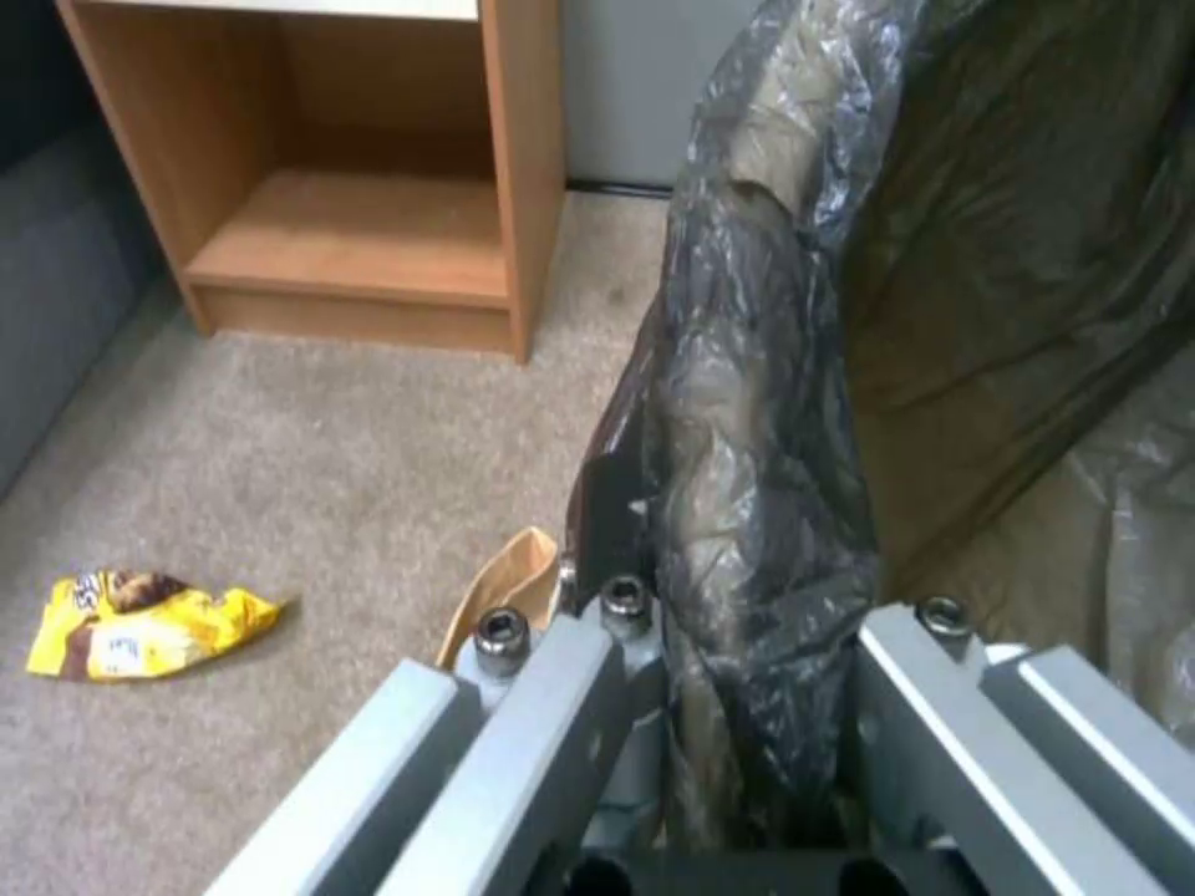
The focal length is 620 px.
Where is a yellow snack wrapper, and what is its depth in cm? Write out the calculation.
Position in the image: (113, 624)
Endpoints: (42, 622), (258, 633)
Apparent size = √((258 - 42)² + (633 - 622)²) = 216 px
Real size ≈ 16.6 cm
Depth = focal length × real size / apparent size = 620 × 16.6 / 216 = 47.6 cm
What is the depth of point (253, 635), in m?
0.498
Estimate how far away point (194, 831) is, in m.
0.416
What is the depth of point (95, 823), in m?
0.418
